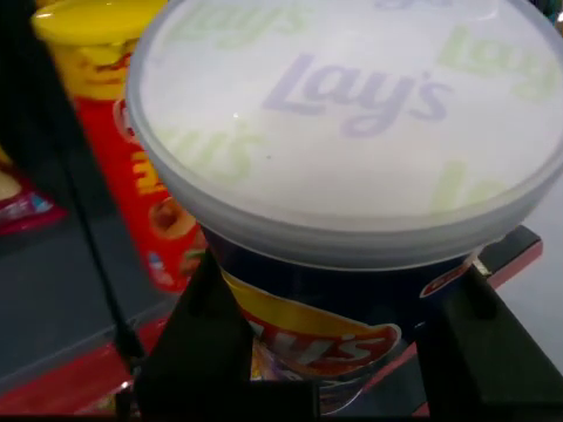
Input: Depth reading at point (2, 389)?
Output: 10.3 in
Input: From the camera's viewpoint, is point (184, 252) closer in than point (123, 28)? (Y/N)
Output: N
Input: Calculate the distance from point (153, 249) to point (184, 252).
Output: 0.9 in
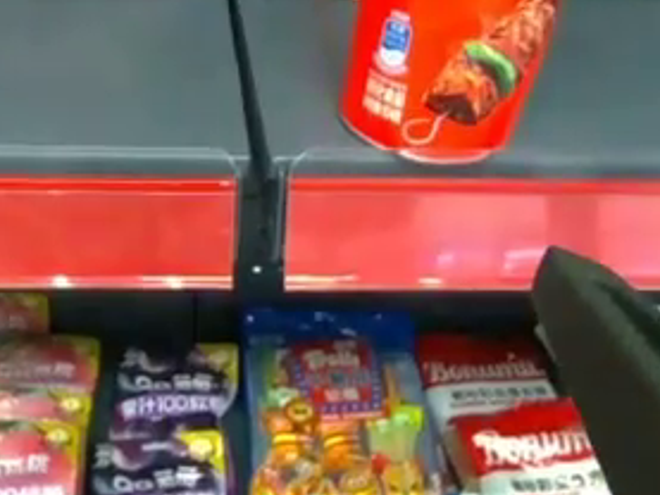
Input: Depth reading at point (656, 334)?
Output: 4.4 in
Input: From the camera's viewpoint, is point (163, 484) closer in than point (642, 272)? (Y/N)
Output: N
Input: Calculate the distance from point (642, 272) to point (656, 334).
Output: 8.4 in
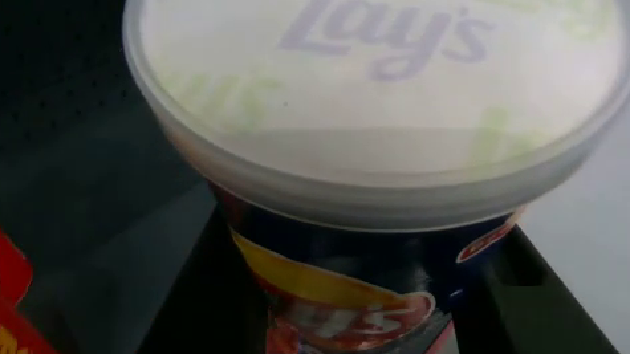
Input: Depth reading at point (8, 114)?
Output: 14.8 in
Input: From the camera's viewpoint, is point (39, 57) closer in than point (55, 334)? (Y/N)
Output: N
Input: Calculate the distance from point (82, 131) to point (102, 271).
Output: 6.5 in
